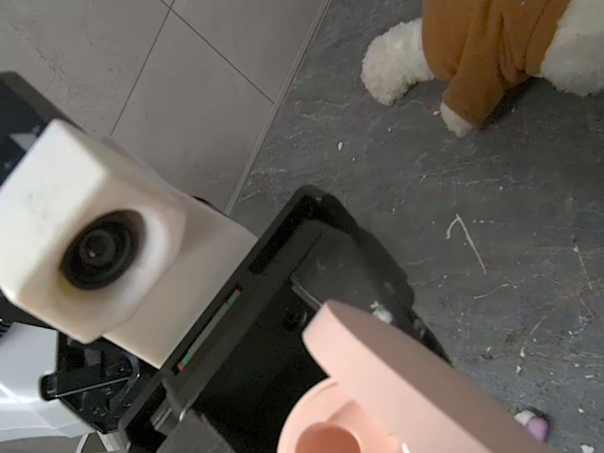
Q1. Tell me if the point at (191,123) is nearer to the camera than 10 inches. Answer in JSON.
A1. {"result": false}

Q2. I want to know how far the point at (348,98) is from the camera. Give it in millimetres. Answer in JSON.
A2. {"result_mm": 704}

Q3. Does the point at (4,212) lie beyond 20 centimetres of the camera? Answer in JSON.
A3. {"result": false}

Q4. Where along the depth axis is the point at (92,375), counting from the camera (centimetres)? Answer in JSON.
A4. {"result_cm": 25.0}

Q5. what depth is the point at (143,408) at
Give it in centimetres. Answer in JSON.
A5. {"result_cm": 15.7}

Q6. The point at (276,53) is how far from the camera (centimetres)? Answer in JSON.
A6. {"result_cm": 86.4}

